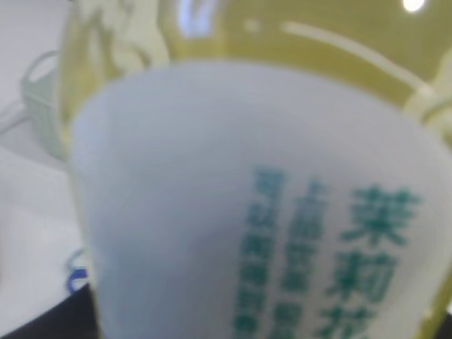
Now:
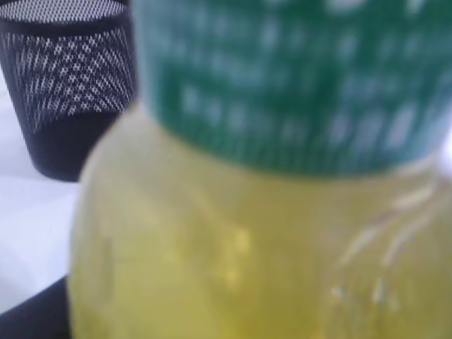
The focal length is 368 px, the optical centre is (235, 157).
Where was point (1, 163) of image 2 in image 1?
out of view
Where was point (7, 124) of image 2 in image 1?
out of view
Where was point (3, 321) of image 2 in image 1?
on the gripper
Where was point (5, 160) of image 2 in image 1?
out of view
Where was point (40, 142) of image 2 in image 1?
out of view
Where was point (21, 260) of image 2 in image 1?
out of view
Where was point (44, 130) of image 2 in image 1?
out of view
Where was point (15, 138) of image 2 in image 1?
out of view
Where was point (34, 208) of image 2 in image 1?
out of view
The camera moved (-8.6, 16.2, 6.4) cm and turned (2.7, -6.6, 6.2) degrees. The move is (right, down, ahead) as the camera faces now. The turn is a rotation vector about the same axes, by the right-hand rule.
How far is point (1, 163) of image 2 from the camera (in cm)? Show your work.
Match in image 1: out of view, so can't triangulate
Depth by eye ~ 25.2 cm
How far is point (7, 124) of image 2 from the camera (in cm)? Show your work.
Match in image 1: out of view, so can't triangulate
Depth by eye ~ 28.8 cm
